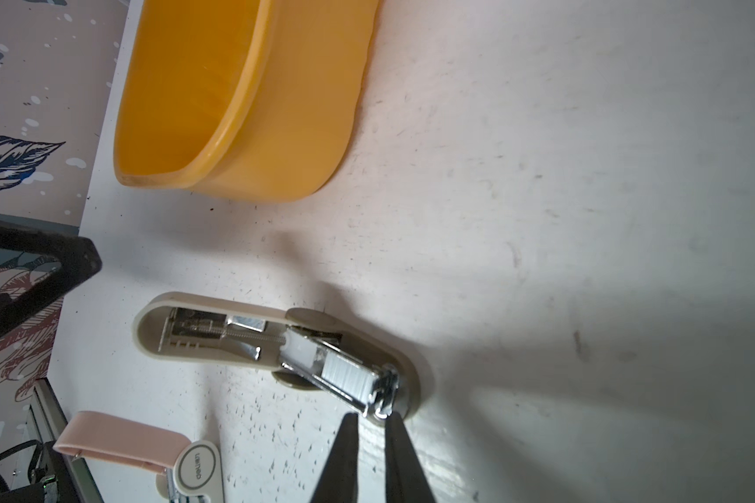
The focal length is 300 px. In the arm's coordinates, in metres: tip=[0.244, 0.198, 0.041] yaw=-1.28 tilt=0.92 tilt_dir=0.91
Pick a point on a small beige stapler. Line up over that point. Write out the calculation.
Small beige stapler: pixel (270, 346)
Where the gripper would land: (405, 411)
Offset right in the image ≈ -0.055 m
Offset up in the image ≈ 0.022 m
Image right, in the arm's axes = (cos(yaw), sin(yaw)) = (cos(-1.28), sin(-1.28)) = (0.287, -0.958)
Image up, in the arm's axes = (-sin(yaw), cos(yaw)) = (0.958, 0.287)
Move = offset right · image right + offset up · image up = -0.055 · (0.287, -0.958) + 0.022 · (0.958, 0.287) = (0.005, 0.059) m
Goal = tip + move = (0.244, 0.198) + (0.005, 0.059) = (0.249, 0.257) m
Distance to move = √(0.005² + 0.059²) = 0.059 m
Lined up already (within 0.02 m)? 0.059 ≥ 0.02, so no
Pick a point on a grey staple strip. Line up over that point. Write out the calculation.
Grey staple strip: pixel (346, 375)
Where the gripper would land: (405, 411)
Offset right in the image ≈ -0.018 m
Offset up in the image ≈ 0.012 m
Image right, in the arm's axes = (cos(yaw), sin(yaw)) = (cos(-1.28), sin(-1.28)) = (0.287, -0.958)
Image up, in the arm's axes = (-sin(yaw), cos(yaw)) = (0.958, 0.287)
Move = offset right · image right + offset up · image up = -0.018 · (0.287, -0.958) + 0.012 · (0.958, 0.287) = (0.006, 0.021) m
Goal = tip + move = (0.244, 0.198) + (0.006, 0.021) = (0.250, 0.219) m
Distance to move = √(0.006² + 0.021²) = 0.022 m
Lined up already (within 0.02 m)? 0.022 ≥ 0.02, so no
